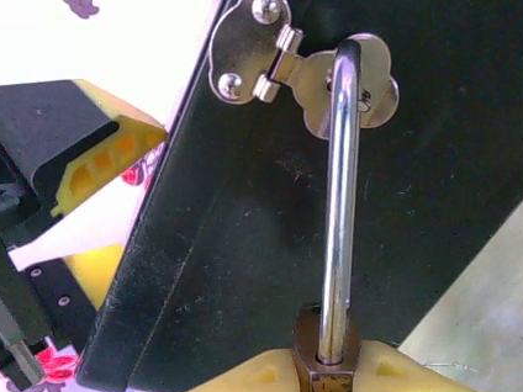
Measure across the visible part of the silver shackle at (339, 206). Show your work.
True size ~ 5.7 cm
Edges: (332, 363), (348, 39)
Size in the image = sqrt((348 - 332)**2 + (363 - 39)**2) = 324 px
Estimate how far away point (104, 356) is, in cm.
13.3
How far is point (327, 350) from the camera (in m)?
0.080
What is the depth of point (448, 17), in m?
0.095
